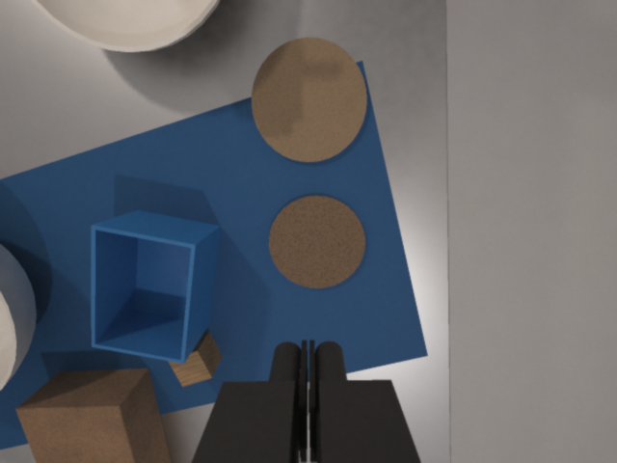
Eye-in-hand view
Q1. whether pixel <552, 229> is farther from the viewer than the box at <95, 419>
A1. Yes.

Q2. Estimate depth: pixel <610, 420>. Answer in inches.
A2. About 42 in.

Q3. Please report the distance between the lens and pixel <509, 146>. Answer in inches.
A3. It's 33 in away.

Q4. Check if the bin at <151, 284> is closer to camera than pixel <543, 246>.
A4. Yes.

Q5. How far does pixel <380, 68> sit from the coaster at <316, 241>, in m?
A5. About 0.15 m apart.

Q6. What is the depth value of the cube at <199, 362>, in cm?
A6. Roughly 27 cm.

